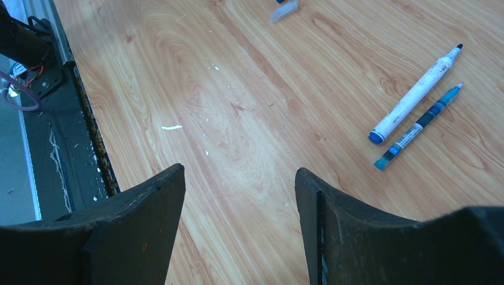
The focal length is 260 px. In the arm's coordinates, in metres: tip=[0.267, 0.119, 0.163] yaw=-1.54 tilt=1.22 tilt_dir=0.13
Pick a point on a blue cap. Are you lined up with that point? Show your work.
Blue cap: pixel (375, 136)
Spot straight below the gripper: (280, 198)
Offset right in the picture ≈ 0.104 m
Offset up in the picture ≈ 0.057 m
Picture right, in the arm's axes = (cos(yaw), sin(yaw)) = (cos(-1.54), sin(-1.54)) = (0.031, -1.000)
Picture up, in the arm's axes = (-sin(yaw), cos(yaw)) = (1.000, 0.031)
Move = offset right · picture right + offset up · picture up = 0.104 · (0.031, -1.000) + 0.057 · (1.000, 0.031) = (0.060, -0.102) m
Goal = tip + move = (0.267, 0.119) + (0.060, -0.102) = (0.327, 0.017) m
Length of the move = √(0.060² + (-0.102)²) = 0.118 m
Lined up (within 0.02 m)? 0.118 ≥ 0.02, so no
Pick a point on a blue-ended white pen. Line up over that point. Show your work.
Blue-ended white pen: pixel (436, 71)
Spot straight below the gripper: (280, 198)
Offset right in the picture ≈ 0.171 m
Offset up in the picture ≈ 0.121 m
Picture right, in the arm's axes = (cos(yaw), sin(yaw)) = (cos(-1.54), sin(-1.54)) = (0.031, -1.000)
Picture up, in the arm's axes = (-sin(yaw), cos(yaw)) = (1.000, 0.031)
Move = offset right · picture right + offset up · picture up = 0.171 · (0.031, -1.000) + 0.121 · (1.000, 0.031) = (0.126, -0.167) m
Goal = tip + move = (0.267, 0.119) + (0.126, -0.167) = (0.393, -0.048) m
Length of the move = √(0.126² + (-0.167)²) = 0.209 m
Lined up before moving (within 0.02 m)? 0.209 ≥ 0.02, so no
